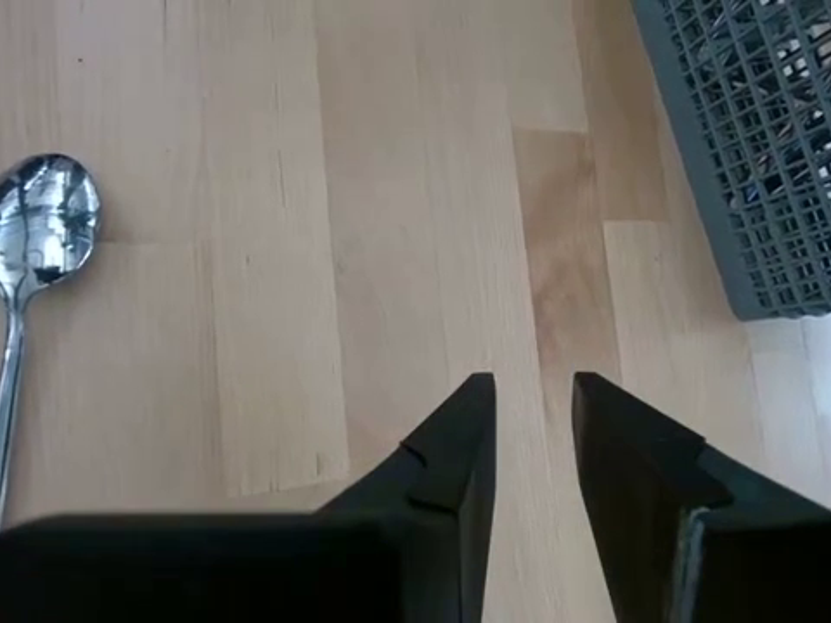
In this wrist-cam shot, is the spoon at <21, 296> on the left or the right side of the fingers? Left.
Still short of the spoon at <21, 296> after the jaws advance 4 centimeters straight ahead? Yes.
